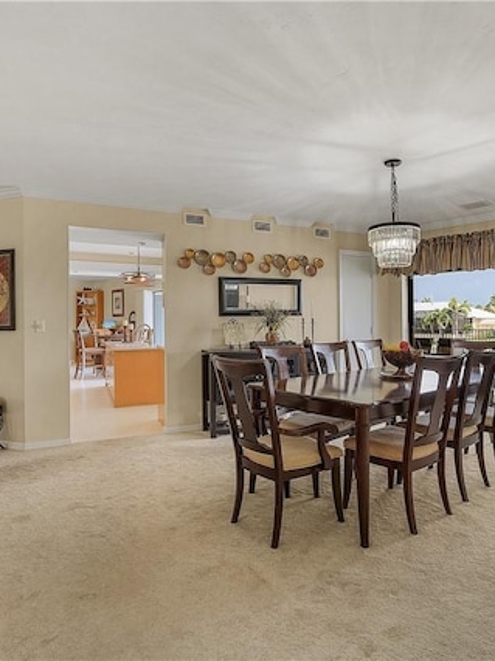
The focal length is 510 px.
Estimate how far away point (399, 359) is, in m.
3.791
